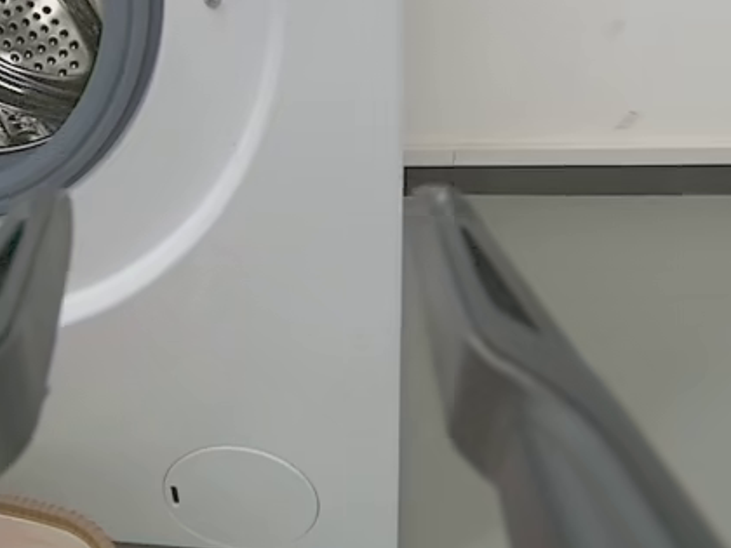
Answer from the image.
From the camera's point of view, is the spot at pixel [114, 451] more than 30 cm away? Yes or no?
yes
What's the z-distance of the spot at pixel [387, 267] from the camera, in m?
around 0.52 m
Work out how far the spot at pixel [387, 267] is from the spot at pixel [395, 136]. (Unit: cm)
around 9 cm
